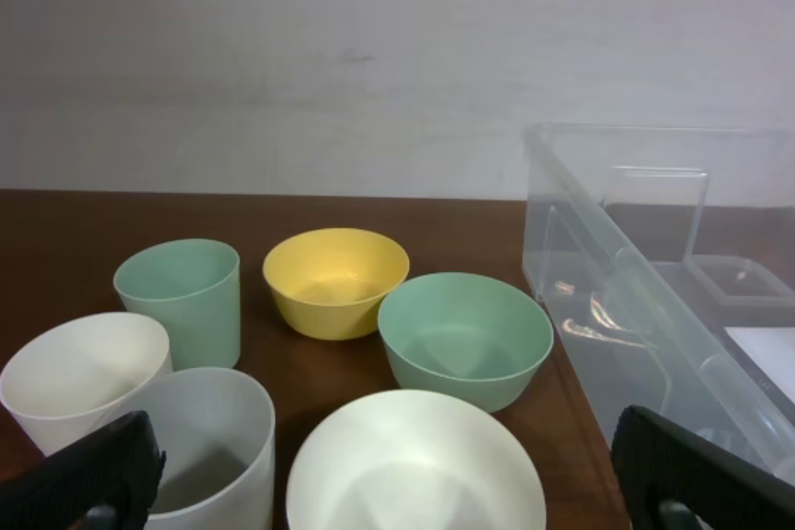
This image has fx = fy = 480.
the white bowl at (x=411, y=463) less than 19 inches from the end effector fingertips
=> yep
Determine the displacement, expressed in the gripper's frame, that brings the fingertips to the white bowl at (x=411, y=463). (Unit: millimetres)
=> Go 12 millimetres right, 150 millimetres down and 126 millimetres forward.
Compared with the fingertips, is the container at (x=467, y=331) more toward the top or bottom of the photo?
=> The container at (x=467, y=331) is closer to the top edge than the fingertips.
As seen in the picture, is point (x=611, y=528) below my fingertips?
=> Yep.
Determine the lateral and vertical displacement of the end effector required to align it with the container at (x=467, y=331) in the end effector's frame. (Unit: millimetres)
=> The alignment correction needed for the container at (x=467, y=331) in gripper coordinates is 61 millimetres right and 146 millimetres down.
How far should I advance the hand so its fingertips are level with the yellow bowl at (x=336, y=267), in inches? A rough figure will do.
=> 13 inches in the pointing direction.
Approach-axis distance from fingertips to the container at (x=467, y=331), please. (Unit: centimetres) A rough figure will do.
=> Something like 25 centimetres.
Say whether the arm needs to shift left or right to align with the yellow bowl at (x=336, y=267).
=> For the yellow bowl at (x=336, y=267), it's left.
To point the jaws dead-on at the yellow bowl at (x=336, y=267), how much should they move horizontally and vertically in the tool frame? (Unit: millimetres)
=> Move 52 millimetres left and 125 millimetres down.
